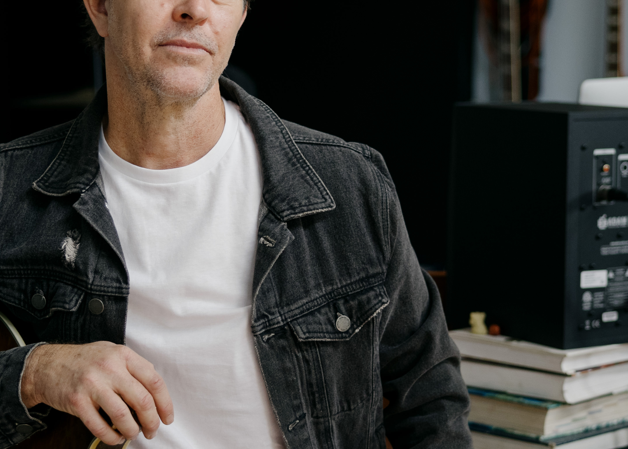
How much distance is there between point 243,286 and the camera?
1.54 meters

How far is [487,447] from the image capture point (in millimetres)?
1835

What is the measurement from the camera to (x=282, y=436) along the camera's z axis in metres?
1.51

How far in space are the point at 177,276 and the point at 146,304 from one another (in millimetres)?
50

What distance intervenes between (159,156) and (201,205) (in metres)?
0.08

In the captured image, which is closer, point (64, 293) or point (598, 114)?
point (64, 293)

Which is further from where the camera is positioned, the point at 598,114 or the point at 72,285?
the point at 598,114

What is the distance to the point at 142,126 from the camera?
157cm

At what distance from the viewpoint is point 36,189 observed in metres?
1.59

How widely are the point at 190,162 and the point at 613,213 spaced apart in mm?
655

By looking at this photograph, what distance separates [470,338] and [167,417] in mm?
661

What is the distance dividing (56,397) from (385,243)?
17.3 inches

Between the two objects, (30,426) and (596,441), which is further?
(596,441)

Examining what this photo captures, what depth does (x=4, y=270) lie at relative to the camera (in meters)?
1.57

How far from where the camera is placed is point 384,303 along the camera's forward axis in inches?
61.3

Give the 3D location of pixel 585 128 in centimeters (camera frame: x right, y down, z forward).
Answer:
(37, -13, 184)

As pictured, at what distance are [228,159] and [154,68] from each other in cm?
15

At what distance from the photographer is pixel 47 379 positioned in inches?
55.4

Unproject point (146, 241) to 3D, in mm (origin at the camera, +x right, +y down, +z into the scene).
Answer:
(-201, 20, 1557)

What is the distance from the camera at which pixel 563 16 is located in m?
5.17

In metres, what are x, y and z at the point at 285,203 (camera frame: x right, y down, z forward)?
(-0.03, -0.02, 1.55)
